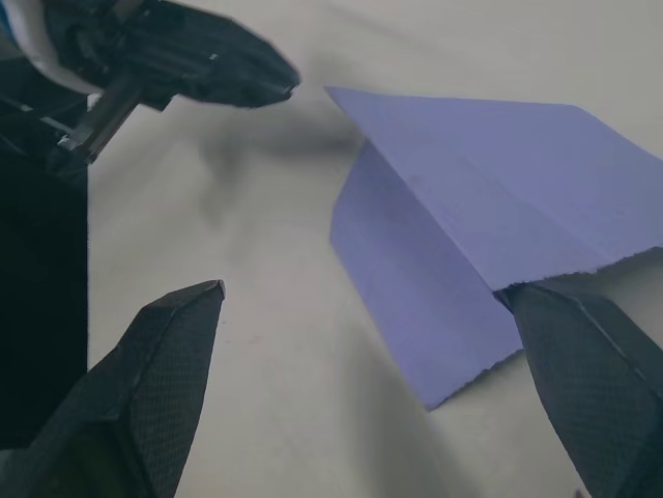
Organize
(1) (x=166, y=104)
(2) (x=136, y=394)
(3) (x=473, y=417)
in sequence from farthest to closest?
1. (1) (x=166, y=104)
2. (3) (x=473, y=417)
3. (2) (x=136, y=394)

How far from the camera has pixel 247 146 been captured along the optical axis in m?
0.249

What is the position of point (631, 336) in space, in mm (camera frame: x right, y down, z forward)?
(49, 15, 65)

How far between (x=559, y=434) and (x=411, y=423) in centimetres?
6.7

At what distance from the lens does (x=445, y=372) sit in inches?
5.40

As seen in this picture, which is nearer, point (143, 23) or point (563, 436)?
point (563, 436)

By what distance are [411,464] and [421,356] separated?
3.5 centimetres

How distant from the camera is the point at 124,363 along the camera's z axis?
0.202 feet

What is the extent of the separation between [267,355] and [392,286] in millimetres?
61

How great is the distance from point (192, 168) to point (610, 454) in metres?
0.254

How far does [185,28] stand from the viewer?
0.522 ft

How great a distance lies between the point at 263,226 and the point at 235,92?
75 millimetres

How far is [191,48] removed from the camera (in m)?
0.156

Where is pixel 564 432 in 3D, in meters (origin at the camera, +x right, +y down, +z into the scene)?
(0.045, 0.036, 0.077)

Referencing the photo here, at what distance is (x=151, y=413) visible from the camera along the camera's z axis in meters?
0.063

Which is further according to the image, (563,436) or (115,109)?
(115,109)

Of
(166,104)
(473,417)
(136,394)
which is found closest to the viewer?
(136,394)

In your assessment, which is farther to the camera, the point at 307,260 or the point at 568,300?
the point at 307,260

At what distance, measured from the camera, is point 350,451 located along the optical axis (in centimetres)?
14.2

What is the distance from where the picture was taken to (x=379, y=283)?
0.166 metres

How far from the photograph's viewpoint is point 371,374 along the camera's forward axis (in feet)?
0.501

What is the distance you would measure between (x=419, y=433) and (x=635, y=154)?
0.465 feet

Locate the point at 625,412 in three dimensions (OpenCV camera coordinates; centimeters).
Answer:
(4.4, 2.5, 6.1)
